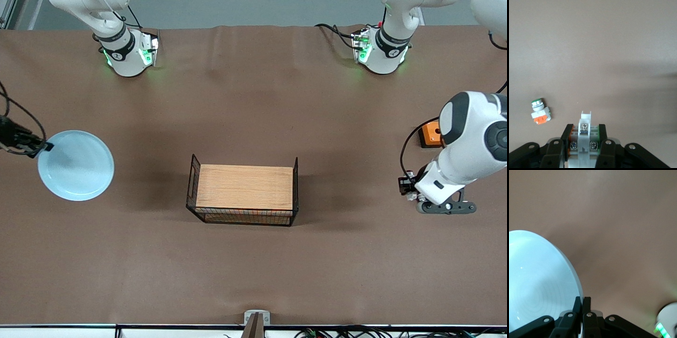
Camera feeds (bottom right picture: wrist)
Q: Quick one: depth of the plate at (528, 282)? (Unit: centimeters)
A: 19.0 cm.
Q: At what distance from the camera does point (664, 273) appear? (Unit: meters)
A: 0.543 m.
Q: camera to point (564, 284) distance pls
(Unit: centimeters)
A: 17.0 cm.
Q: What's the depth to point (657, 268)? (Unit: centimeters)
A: 53.4 cm.
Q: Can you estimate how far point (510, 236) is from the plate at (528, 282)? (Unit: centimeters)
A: 6.7 cm.
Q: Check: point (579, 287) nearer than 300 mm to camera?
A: Yep.
